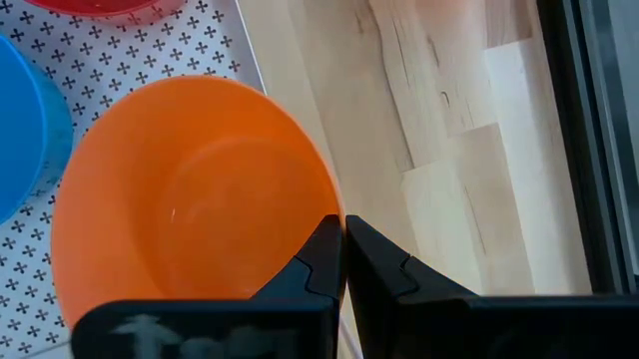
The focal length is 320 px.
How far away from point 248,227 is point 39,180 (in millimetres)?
104

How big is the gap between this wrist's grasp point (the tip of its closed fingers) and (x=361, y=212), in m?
0.124

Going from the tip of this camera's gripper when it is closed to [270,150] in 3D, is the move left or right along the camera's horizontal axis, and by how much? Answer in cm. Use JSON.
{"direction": "left", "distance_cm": 3.2}

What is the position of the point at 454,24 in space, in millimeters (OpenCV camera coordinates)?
(99, -111, 232)

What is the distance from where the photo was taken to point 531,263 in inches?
10.17

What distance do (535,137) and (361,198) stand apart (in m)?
0.147

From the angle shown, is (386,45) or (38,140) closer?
(38,140)

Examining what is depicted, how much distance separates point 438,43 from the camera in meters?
0.231

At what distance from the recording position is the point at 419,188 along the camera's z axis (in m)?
0.237

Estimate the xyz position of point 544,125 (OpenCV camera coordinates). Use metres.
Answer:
(0.177, -0.042, 0.251)

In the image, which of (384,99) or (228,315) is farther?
(384,99)

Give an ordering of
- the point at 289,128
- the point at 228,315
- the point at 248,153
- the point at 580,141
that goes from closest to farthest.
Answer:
the point at 228,315, the point at 289,128, the point at 248,153, the point at 580,141

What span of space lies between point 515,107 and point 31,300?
1.160ft

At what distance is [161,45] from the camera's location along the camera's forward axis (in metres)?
0.199

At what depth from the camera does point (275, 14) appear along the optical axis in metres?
0.211

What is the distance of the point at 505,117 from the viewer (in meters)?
0.245

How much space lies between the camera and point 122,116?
126mm

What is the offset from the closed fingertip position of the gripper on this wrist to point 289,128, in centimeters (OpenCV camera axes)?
(-2.1, -3.8, 1.4)

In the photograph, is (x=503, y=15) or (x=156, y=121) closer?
(x=156, y=121)

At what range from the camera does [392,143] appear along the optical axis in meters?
0.231

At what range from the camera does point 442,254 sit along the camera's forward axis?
0.244 m

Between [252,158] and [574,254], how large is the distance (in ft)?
0.908

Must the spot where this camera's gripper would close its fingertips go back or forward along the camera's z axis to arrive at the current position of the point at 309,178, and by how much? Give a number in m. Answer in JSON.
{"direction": "forward", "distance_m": 0.033}

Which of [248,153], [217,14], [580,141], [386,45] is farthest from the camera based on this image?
[580,141]

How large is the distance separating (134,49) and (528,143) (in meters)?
0.285

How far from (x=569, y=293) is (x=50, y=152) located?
372 mm

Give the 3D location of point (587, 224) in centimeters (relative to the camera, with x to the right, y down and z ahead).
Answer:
(21.9, 3.8, 26.0)
